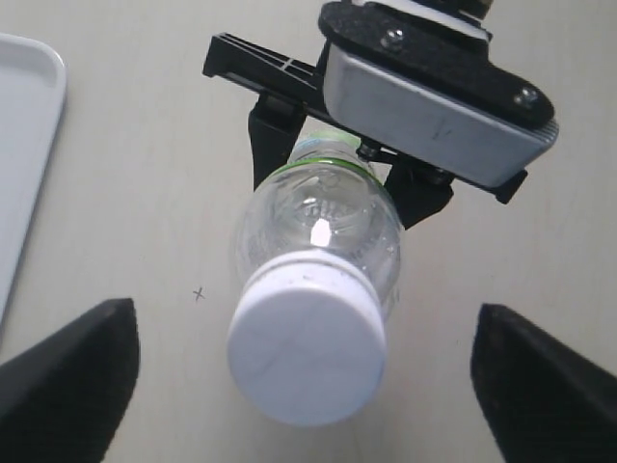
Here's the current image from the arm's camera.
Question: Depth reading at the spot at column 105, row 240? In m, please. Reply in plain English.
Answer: Somewhere near 0.34 m.

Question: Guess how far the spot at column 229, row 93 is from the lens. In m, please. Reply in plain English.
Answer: Depth: 0.38 m.

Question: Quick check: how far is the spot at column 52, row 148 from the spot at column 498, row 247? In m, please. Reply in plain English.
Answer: Estimated: 0.34 m.

